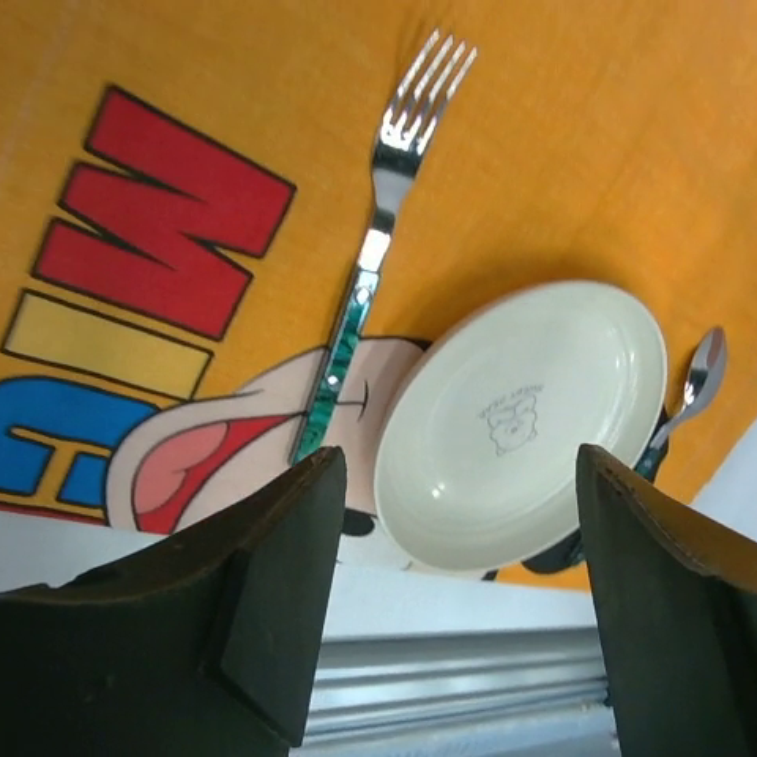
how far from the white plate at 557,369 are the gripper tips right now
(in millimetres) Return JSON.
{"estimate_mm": 230}
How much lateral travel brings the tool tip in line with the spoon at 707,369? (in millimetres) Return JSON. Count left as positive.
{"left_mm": -178}
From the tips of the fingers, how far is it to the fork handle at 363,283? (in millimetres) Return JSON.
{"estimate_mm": 154}
